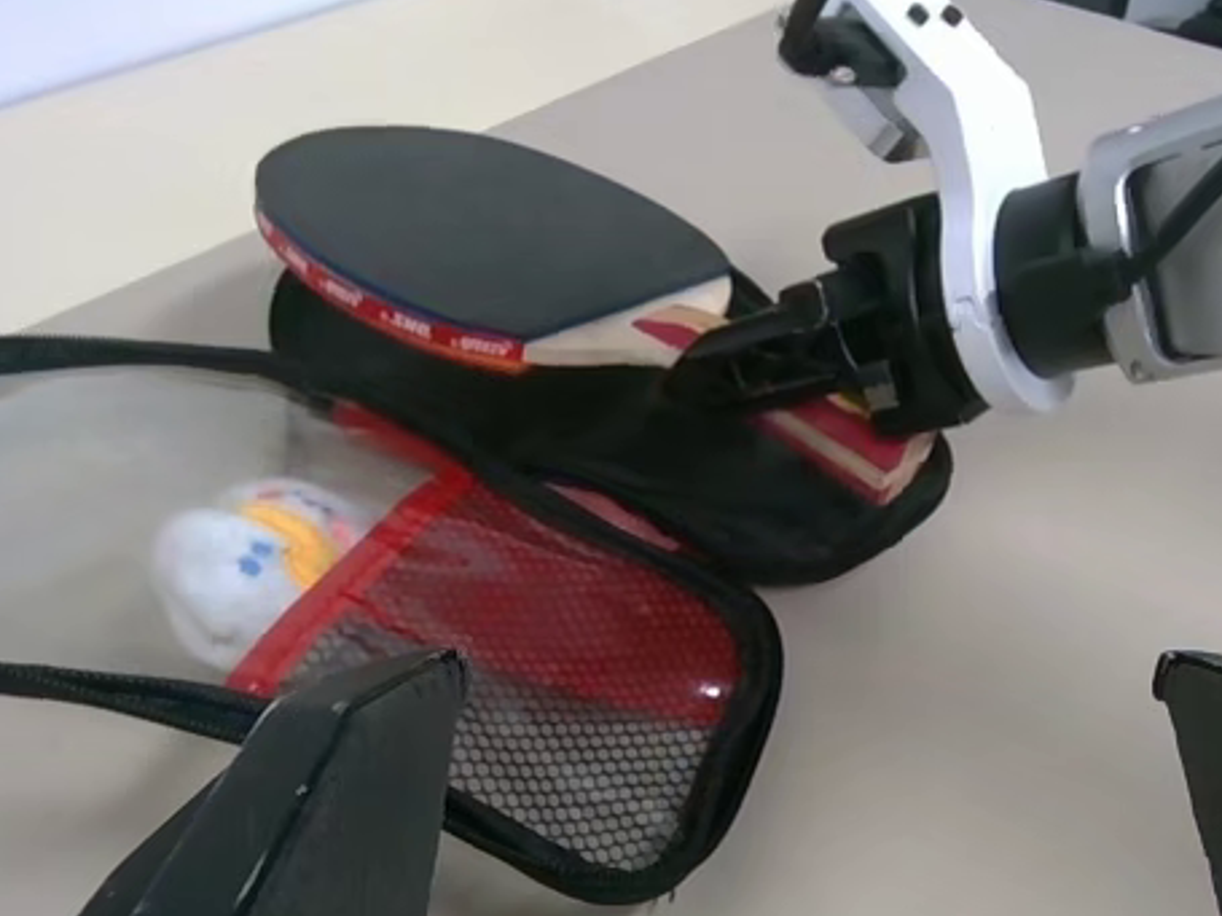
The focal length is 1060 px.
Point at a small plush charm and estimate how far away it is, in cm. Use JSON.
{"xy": [248, 552], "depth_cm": 25.9}
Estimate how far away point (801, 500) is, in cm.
31.4
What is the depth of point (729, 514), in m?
0.312
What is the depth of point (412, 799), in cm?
8.7
